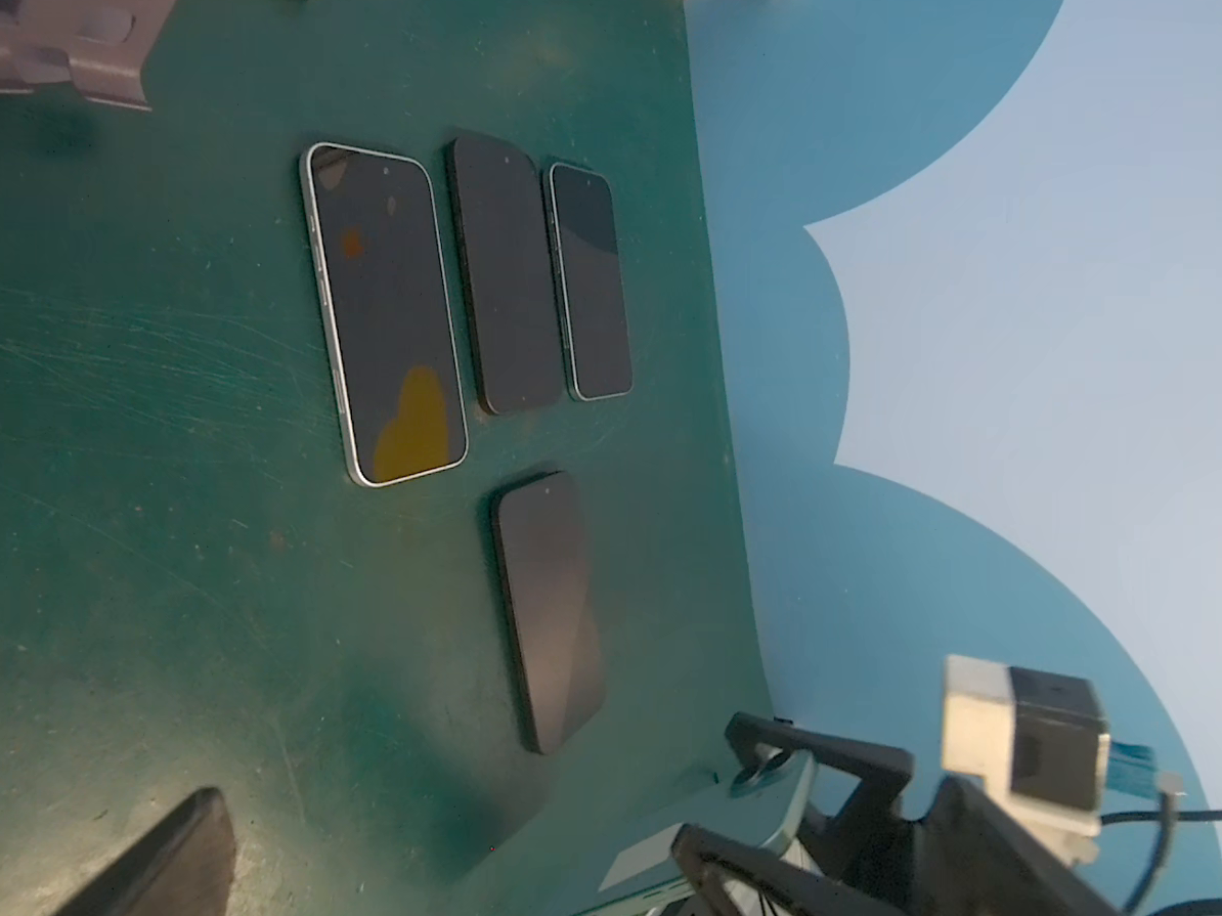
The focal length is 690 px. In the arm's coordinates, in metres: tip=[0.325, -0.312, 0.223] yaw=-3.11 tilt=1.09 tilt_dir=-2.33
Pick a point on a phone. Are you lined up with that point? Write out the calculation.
Phone: at (372, 206)
Going straight down, the gripper lands at: (31, 689)
Gap right in the image ≈ 0.105 m
Gap up in the image ≈ 0.192 m
Image right, in the arm's axes = (cos(yaw), sin(yaw)) = (cos(-3.11), sin(-3.11)) = (-1.000, -0.032)
Image up, in the arm's axes = (-sin(yaw), cos(yaw)) = (0.032, -1.000)
Move = gap right · image right + gap up · image up = 0.105 · (-1.000, -0.032) + 0.192 · (0.032, -1.000) = (-0.099, -0.195) m
Goal = tip + move = (0.325, -0.312) + (-0.099, -0.195) = (0.226, -0.507) m
Length of the move = √((-0.099)² + (-0.195)²) = 0.219 m
Lined up (within 0.02 m)? 0.219 ≥ 0.02, so no
